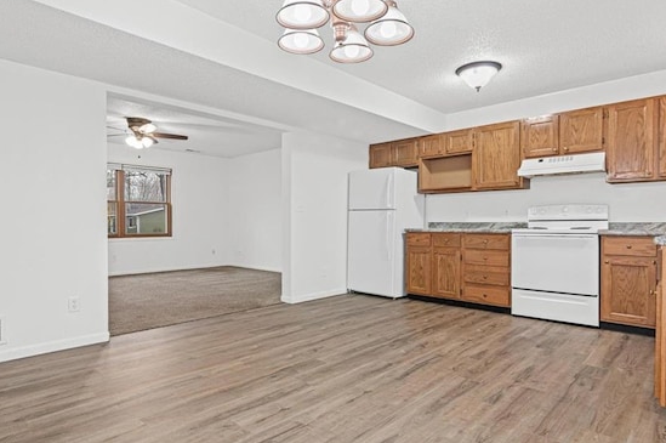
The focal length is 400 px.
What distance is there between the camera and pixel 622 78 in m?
4.20

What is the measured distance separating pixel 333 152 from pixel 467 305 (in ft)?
8.91

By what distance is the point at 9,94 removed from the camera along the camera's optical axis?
2987mm

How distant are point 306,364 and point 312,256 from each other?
2.57m

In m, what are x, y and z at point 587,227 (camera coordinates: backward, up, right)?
(-4.47, -0.07, 2.80)

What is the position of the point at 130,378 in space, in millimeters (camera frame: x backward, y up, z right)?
(-2636, -1042, -1349)

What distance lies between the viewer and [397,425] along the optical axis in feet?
6.78

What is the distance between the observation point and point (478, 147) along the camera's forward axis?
518cm

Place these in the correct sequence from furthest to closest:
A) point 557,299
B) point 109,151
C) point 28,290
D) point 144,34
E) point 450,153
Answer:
point 109,151 → point 450,153 → point 557,299 → point 28,290 → point 144,34

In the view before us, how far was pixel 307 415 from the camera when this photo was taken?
2.15m

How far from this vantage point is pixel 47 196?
10.4 ft

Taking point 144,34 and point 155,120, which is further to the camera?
point 155,120

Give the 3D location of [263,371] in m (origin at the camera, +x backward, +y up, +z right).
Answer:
(-2.77, -1.05, -0.48)

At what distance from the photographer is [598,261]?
13.1 ft

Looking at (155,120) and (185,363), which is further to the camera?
(155,120)

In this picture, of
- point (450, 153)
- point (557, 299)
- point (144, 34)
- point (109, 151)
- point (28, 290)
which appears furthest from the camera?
point (109, 151)

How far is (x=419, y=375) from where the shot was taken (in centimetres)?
273

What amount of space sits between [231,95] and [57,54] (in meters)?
1.35

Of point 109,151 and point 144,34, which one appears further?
point 109,151

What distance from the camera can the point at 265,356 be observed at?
122 inches

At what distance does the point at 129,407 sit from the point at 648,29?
448 centimetres

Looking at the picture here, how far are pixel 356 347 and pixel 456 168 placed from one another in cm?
326

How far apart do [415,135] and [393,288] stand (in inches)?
83.1
